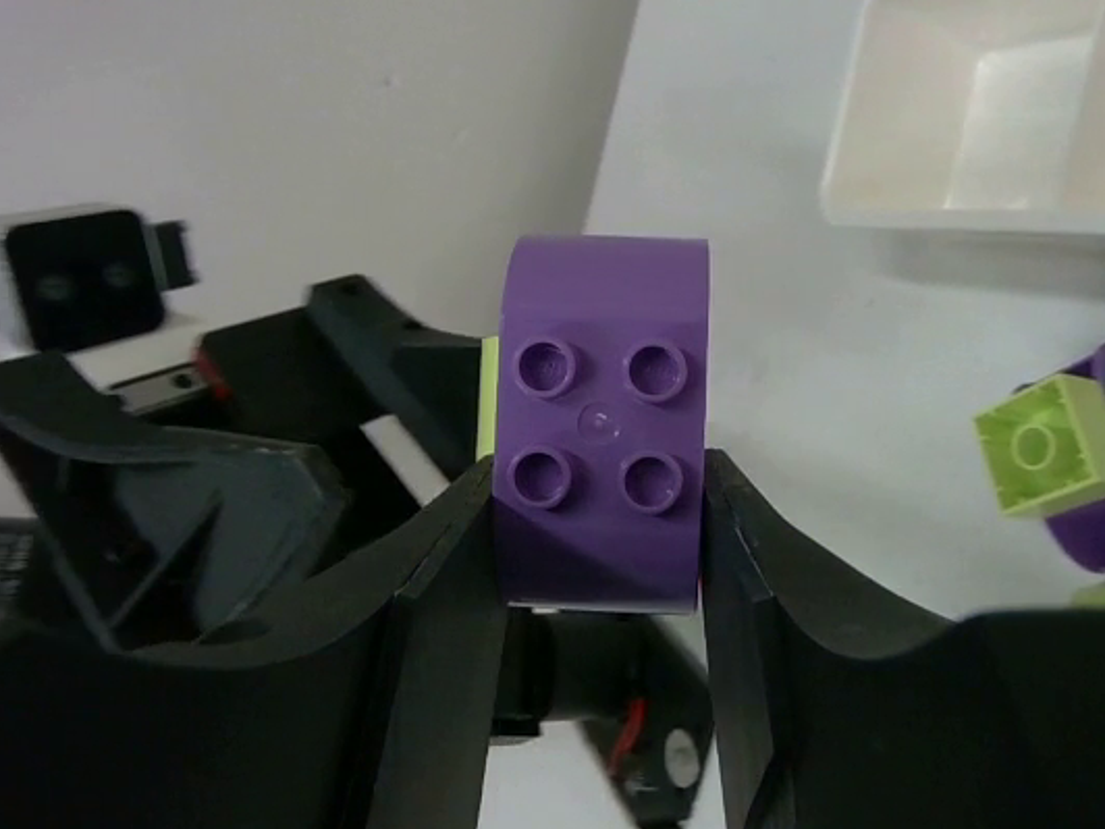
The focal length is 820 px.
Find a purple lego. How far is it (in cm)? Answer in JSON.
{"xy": [605, 314], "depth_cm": 12.3}
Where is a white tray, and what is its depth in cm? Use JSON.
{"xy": [1012, 100], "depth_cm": 31.6}
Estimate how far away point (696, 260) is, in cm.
13.1
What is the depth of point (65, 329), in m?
0.248
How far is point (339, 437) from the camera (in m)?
0.257
